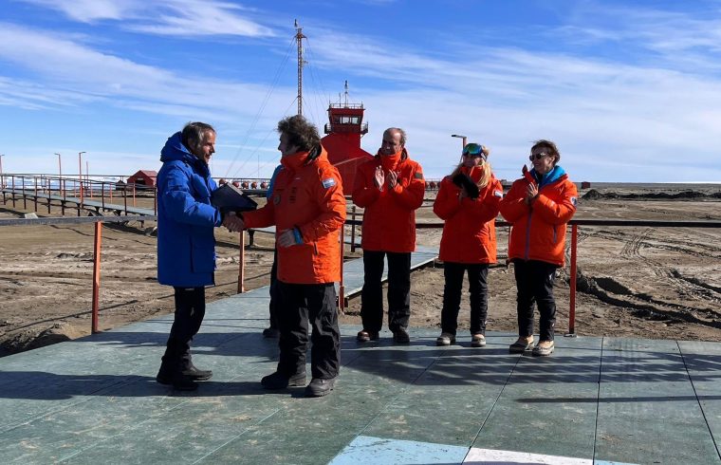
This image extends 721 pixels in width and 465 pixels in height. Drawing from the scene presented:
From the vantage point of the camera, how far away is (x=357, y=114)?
55.1 meters

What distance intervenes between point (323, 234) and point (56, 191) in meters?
31.9

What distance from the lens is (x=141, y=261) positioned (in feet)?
48.1

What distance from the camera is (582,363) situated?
477cm

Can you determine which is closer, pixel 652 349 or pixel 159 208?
pixel 159 208

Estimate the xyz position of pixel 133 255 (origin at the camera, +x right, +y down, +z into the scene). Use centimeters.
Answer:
(-521, 53, 1557)

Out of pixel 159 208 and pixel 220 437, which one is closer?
pixel 220 437

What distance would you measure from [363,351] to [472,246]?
45.5 inches

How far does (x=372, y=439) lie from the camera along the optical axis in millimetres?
3270

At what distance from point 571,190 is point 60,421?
11.9 feet

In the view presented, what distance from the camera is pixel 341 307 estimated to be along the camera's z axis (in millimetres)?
7355

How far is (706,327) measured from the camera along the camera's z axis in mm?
8367

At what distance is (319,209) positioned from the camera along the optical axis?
4.04 meters

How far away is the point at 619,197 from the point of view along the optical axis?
162 ft

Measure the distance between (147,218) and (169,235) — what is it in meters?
2.81

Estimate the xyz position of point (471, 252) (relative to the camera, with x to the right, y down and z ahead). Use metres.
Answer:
(0.85, 0.16, 5.20)

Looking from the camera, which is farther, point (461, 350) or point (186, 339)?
point (461, 350)

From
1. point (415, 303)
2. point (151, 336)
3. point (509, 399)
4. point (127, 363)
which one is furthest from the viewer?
point (415, 303)

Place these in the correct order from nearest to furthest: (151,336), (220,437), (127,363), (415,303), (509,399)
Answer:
(220,437)
(509,399)
(127,363)
(151,336)
(415,303)

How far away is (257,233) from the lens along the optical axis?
20.7m

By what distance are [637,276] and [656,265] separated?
1.99 meters

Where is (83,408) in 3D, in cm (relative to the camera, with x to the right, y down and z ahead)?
(-151, 96, 371)

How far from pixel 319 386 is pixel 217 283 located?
8223 millimetres
